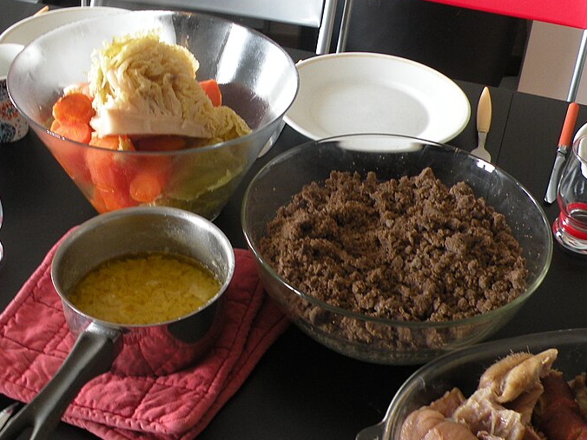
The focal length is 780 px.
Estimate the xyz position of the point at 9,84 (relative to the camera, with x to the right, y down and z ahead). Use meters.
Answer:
(-0.34, -0.16, 0.91)

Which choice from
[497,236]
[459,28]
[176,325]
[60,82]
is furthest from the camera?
[459,28]

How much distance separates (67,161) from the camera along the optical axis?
87cm

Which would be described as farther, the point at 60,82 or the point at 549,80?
the point at 549,80

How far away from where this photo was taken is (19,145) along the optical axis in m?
1.07

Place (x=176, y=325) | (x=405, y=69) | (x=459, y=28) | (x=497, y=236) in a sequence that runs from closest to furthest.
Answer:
1. (x=176, y=325)
2. (x=497, y=236)
3. (x=405, y=69)
4. (x=459, y=28)

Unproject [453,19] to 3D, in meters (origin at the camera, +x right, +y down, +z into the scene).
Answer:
(0.41, -0.52, 2.07)

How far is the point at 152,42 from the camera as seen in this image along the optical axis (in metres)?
0.88

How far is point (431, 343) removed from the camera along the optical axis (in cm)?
73

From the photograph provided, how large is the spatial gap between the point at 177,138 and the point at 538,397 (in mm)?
458

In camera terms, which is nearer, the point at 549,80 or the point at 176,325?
the point at 176,325

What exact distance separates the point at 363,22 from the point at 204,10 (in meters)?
0.59

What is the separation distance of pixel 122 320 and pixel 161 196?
183 mm

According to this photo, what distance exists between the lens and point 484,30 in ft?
6.88

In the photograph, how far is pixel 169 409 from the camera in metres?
0.70

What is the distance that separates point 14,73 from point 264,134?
32cm

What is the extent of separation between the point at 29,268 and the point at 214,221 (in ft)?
0.76

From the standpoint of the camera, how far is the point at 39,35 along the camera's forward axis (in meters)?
1.25

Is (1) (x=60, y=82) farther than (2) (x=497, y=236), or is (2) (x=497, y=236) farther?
(1) (x=60, y=82)

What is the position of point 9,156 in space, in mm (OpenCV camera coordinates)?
(-391, -87, 1046)

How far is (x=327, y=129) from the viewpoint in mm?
1118

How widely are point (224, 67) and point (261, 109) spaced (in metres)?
0.11

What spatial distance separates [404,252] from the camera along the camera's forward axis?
2.69 feet
